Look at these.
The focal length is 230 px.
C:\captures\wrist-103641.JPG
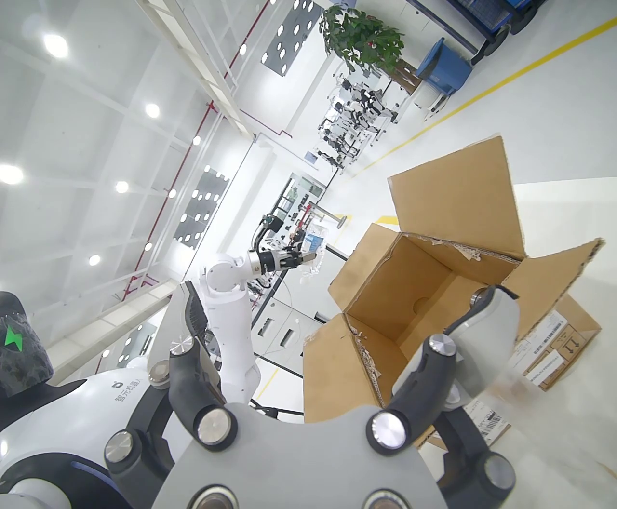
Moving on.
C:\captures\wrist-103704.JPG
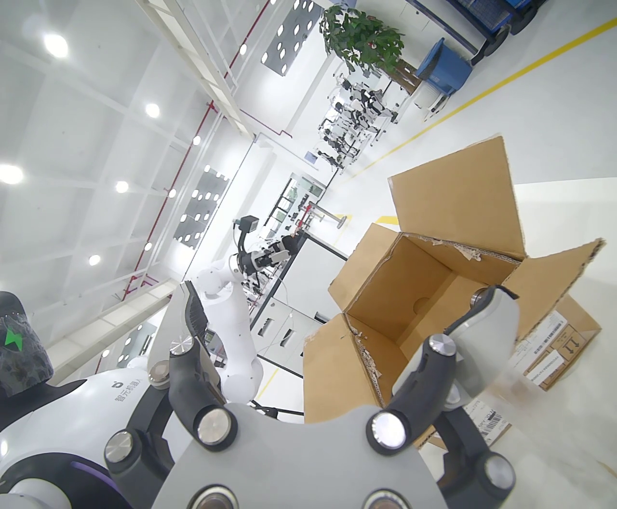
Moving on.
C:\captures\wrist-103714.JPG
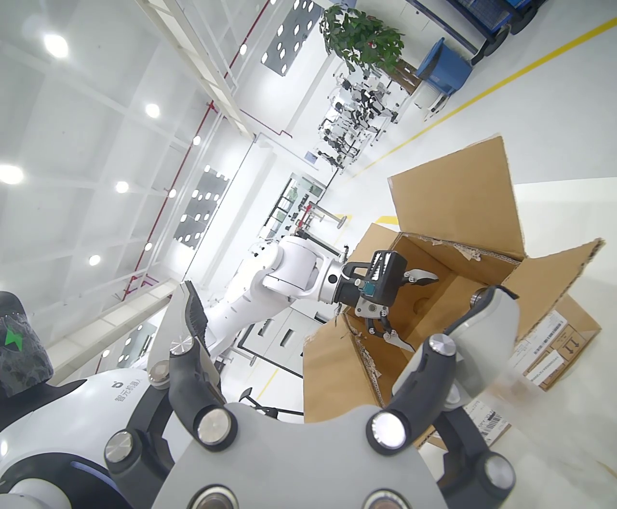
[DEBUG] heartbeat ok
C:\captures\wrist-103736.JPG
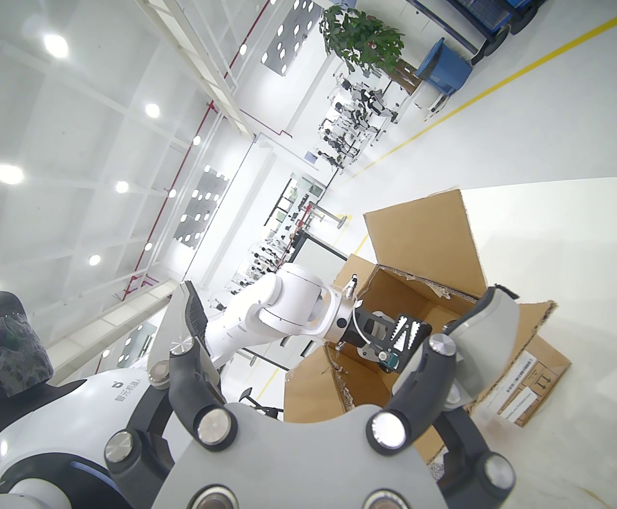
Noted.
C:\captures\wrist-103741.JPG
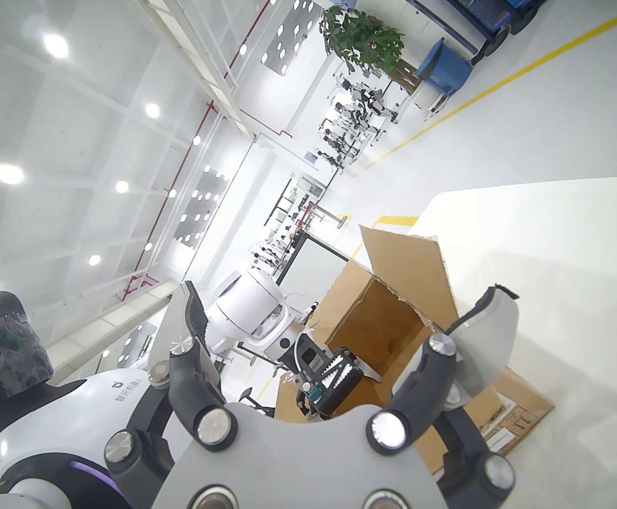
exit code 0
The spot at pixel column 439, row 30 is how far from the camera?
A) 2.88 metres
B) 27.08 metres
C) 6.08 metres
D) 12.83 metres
A
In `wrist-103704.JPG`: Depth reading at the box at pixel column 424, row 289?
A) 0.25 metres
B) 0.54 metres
B
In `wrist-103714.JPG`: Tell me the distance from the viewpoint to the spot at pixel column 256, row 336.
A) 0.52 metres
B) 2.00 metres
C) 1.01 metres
C
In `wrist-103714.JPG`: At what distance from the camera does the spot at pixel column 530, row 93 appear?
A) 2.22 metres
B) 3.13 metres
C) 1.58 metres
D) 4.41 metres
C
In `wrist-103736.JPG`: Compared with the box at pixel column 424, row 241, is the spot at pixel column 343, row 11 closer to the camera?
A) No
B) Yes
A
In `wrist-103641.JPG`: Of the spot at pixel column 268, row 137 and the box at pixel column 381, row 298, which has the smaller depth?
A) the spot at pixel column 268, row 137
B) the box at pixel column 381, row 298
B
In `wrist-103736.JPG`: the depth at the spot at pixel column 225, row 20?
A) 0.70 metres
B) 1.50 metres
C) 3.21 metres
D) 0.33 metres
C
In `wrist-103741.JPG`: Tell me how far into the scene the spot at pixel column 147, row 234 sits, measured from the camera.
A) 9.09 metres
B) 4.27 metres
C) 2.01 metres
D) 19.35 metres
B
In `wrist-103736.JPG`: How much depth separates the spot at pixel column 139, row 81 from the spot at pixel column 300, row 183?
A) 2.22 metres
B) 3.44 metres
A
